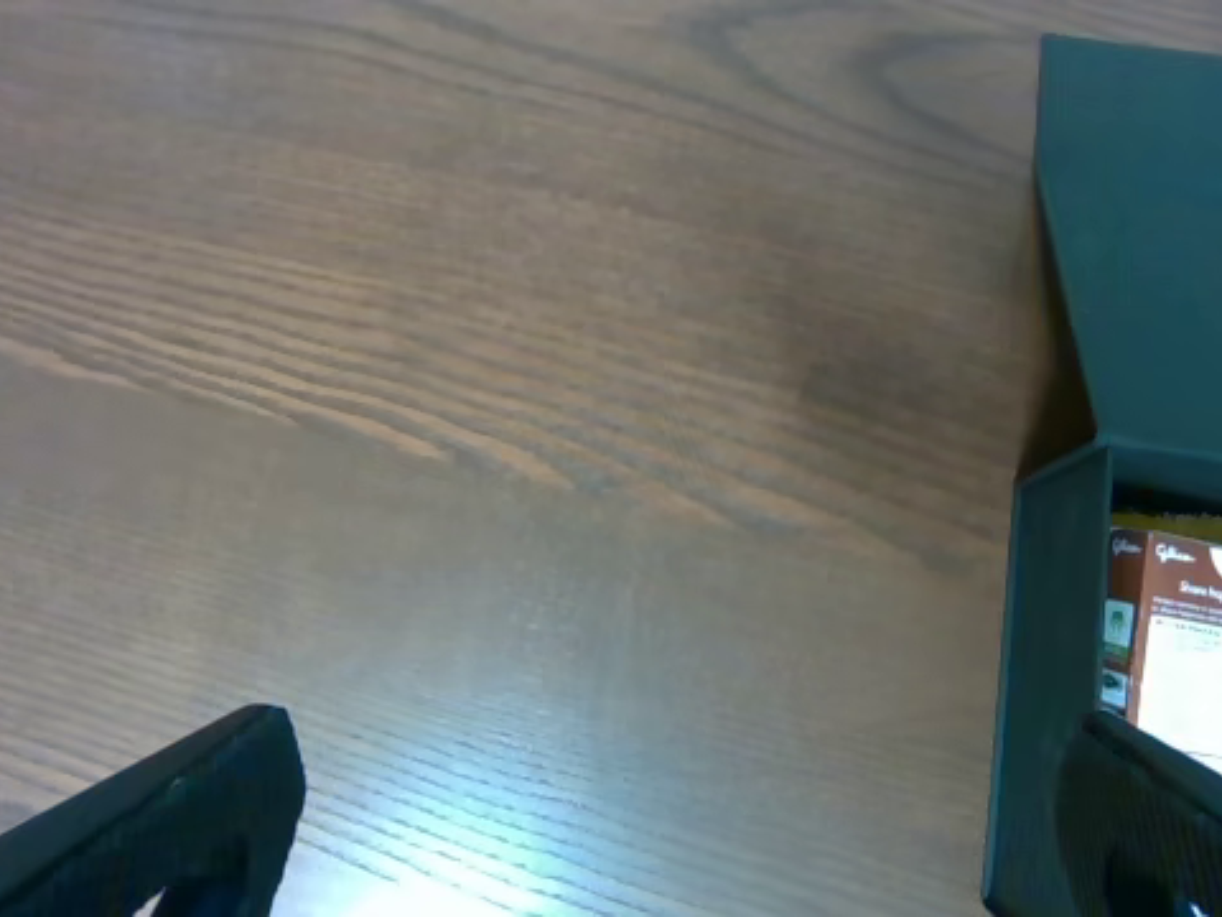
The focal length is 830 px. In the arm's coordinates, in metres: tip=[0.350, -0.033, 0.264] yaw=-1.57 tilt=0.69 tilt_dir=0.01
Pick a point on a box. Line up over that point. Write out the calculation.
Box: at (1210, 607)
Spot straight below the gripper: (668, 685)
Offset right in the picture ~ 0.192 m
Offset up in the picture ~ 0.030 m
Picture right, in the arm's axes = (cos(yaw), sin(yaw)) = (cos(-1.57), sin(-1.57)) = (0.001, -1.000)
Picture up, in the arm's axes = (-sin(yaw), cos(yaw)) = (1.000, 0.001)
Move = offset right * picture right + offset up * picture up = 0.192 * (0.001, -1.000) + 0.030 * (1.000, 0.001) = (0.030, -0.192) m
Goal = tip + move = (0.350, -0.033) + (0.030, -0.192) = (0.380, -0.225) m
Length of the move = sqrt(0.030**2 + (-0.192)**2) = 0.194 m
Lined up before moving (within 0.02 m)? 0.194 >= 0.02, so no
